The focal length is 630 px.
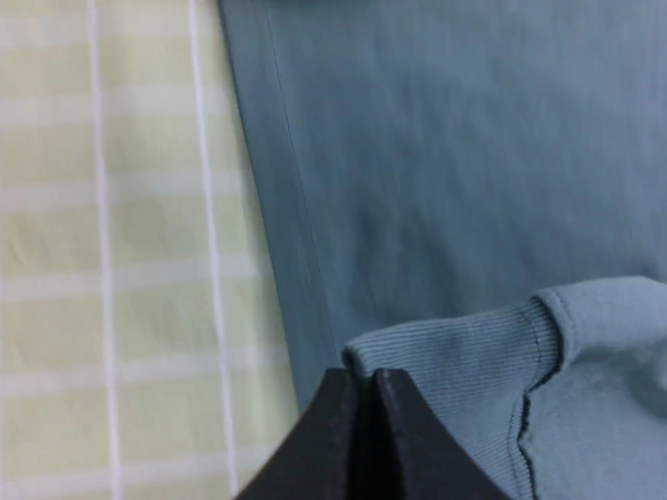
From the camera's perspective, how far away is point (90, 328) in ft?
0.89

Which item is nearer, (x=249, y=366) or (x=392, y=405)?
(x=392, y=405)

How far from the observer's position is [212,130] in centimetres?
29.7

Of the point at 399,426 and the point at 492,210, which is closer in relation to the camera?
the point at 399,426

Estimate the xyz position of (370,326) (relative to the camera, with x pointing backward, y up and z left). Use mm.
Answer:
(-281, -34, -17)

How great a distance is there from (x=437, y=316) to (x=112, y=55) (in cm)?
19.5

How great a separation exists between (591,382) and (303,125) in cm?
17.5

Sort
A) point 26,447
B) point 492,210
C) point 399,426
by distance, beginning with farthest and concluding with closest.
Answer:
1. point 492,210
2. point 26,447
3. point 399,426

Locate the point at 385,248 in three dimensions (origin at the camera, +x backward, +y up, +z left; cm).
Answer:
(-29.0, 0.0, -2.4)

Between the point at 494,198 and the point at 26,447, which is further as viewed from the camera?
the point at 494,198

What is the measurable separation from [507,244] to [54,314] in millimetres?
205

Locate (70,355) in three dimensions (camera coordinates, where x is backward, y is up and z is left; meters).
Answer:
(-0.266, -0.044, 0.110)

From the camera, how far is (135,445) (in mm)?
260

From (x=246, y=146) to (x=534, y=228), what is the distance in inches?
5.63

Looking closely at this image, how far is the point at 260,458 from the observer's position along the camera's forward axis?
10.33 inches

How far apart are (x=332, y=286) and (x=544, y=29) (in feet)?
0.58

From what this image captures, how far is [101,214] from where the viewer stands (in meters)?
0.28

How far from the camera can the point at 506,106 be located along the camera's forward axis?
31.5 cm

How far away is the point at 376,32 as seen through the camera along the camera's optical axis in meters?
0.32

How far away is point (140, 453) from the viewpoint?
0.850ft

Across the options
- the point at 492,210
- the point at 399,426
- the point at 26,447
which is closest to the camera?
the point at 399,426

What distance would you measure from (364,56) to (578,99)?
0.11 m

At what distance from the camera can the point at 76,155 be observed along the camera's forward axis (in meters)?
0.29
